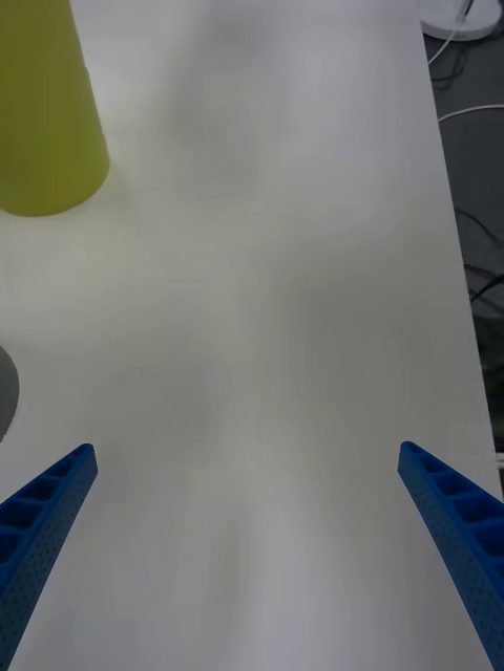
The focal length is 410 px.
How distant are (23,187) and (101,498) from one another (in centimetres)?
34.3

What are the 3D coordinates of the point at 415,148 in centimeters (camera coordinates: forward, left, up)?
(54.2, -21.8, 25.1)

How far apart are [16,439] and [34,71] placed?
0.327 m

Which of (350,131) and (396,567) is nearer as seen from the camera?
(396,567)

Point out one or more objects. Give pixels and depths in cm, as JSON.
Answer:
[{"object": "green bin", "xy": [42, 114], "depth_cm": 39.2}]

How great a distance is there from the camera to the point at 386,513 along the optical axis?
0.335 m

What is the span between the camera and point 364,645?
0.967 ft

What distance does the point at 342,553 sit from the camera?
12.69 inches

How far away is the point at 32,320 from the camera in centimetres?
42.6

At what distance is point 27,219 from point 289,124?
363 millimetres

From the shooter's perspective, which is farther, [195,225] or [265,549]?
[195,225]

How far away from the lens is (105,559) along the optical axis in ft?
1.062

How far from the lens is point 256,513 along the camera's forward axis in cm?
33.7

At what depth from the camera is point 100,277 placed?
0.450 meters

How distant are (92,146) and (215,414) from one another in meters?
0.342

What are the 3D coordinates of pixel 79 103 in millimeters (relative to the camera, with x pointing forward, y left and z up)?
(425, 178, 244)

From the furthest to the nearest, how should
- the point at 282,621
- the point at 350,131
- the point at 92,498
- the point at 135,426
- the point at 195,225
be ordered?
the point at 350,131 → the point at 195,225 → the point at 135,426 → the point at 92,498 → the point at 282,621

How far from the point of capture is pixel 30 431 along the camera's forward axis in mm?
372
